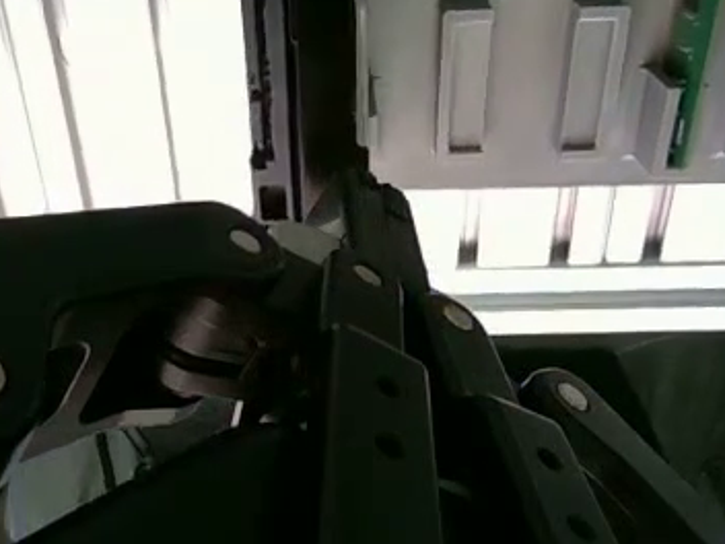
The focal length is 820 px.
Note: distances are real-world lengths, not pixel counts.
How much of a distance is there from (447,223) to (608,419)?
0.233 m

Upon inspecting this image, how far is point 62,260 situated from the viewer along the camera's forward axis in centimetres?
9.1

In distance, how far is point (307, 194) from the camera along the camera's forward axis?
0.168m

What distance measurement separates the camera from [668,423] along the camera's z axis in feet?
4.946

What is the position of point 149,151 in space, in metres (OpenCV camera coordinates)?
(-0.087, -0.049, 0.326)

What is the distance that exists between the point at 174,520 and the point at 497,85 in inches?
10.30

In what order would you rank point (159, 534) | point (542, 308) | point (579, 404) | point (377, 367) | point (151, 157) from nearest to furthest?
point (159, 534)
point (377, 367)
point (579, 404)
point (151, 157)
point (542, 308)

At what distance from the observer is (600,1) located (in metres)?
0.288

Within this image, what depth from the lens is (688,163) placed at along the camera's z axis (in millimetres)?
299

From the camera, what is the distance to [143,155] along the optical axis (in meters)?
0.327

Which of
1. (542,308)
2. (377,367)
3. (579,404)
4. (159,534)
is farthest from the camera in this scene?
(542,308)

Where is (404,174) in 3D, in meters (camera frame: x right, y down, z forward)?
(0.016, -0.039, 0.328)

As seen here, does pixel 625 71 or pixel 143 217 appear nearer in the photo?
pixel 143 217

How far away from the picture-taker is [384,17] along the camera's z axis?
0.294 m

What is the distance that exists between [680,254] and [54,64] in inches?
10.65

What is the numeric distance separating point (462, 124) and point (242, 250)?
0.703 feet

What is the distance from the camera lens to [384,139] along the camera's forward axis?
0.319 metres

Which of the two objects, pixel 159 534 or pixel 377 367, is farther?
pixel 377 367

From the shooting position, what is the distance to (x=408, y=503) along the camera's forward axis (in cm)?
7.8

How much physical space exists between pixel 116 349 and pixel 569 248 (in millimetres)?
281

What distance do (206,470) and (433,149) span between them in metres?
0.254

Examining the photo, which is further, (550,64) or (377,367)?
(550,64)

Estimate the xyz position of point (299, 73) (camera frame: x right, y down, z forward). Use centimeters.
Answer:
(-1.2, -3.8, 15.5)
